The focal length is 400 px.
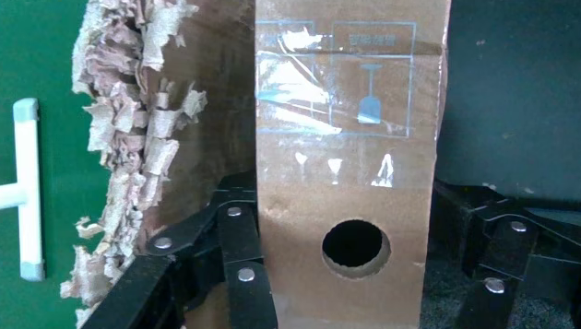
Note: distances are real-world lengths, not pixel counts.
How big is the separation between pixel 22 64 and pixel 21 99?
0.102 ft

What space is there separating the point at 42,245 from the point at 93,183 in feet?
0.298

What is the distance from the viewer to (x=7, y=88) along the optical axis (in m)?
0.365

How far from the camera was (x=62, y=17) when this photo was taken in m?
0.336

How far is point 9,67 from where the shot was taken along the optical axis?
36.0 cm

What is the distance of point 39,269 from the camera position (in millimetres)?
395

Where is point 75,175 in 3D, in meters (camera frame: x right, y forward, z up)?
(-0.193, 0.366, -0.010)

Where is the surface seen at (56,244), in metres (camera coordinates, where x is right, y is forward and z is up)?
(-0.220, 0.387, -0.076)

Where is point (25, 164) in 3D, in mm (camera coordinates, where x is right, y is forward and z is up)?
(-242, 373, 0)

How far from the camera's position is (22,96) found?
0.362 metres

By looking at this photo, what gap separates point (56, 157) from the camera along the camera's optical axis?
0.367 metres

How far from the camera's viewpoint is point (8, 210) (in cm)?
39.6

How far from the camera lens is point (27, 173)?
37.5 centimetres

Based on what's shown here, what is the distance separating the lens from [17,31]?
35.1 cm
